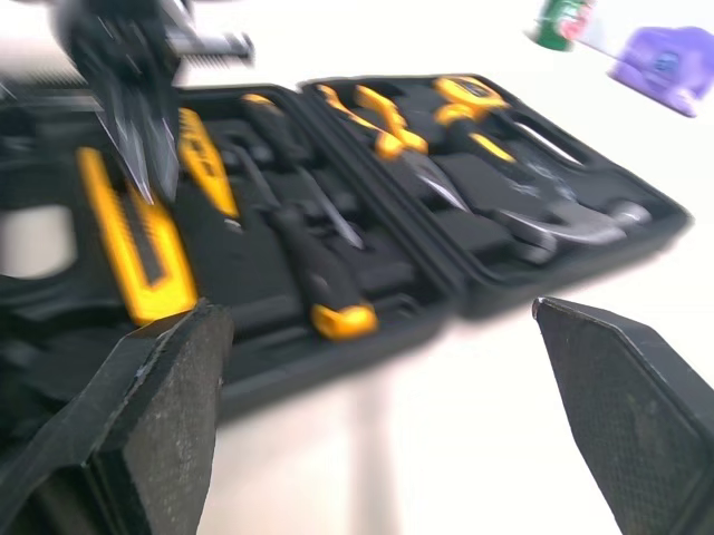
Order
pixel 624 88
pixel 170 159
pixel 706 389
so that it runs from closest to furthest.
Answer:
pixel 706 389
pixel 170 159
pixel 624 88

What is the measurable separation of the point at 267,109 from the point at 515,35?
0.511 m

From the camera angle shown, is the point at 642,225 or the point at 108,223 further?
the point at 642,225

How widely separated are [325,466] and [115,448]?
115mm

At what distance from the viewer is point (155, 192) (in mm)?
210

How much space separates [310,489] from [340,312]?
0.225ft

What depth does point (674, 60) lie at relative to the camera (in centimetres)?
51.7

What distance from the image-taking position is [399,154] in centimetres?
28.6

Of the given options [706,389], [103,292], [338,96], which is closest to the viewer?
[706,389]

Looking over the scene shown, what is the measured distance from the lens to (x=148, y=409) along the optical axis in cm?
5.8

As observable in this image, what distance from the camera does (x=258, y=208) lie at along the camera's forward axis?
22.9 centimetres

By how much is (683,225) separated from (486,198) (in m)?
0.134

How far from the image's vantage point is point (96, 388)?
6.1cm

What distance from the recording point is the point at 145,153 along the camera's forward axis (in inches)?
8.18

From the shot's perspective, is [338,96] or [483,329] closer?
[483,329]

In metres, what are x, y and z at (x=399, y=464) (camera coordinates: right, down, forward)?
(0.016, 0.073, 0.159)

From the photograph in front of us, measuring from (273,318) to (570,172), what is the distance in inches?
9.49

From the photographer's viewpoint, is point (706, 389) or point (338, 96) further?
point (338, 96)

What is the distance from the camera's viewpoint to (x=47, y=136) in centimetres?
24.6

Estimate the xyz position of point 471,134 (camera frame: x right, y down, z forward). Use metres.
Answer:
(0.083, -0.096, 0.315)

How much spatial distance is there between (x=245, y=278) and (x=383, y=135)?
6.07 inches

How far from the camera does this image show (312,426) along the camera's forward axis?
0.165m

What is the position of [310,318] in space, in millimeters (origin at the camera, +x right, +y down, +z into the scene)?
(-20, 23, 192)
